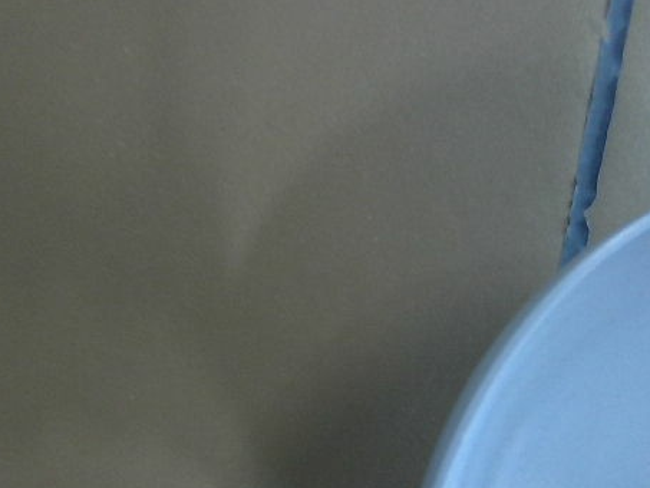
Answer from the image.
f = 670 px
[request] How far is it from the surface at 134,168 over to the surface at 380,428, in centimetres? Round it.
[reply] approximately 9 cm
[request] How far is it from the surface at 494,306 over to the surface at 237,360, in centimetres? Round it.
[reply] approximately 7 cm
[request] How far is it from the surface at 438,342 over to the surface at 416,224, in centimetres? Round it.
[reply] approximately 3 cm
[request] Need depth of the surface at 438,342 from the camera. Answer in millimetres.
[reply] approximately 182 mm
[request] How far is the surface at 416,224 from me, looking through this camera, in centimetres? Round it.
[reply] approximately 18 cm
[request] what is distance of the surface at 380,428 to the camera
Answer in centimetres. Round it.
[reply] approximately 18 cm
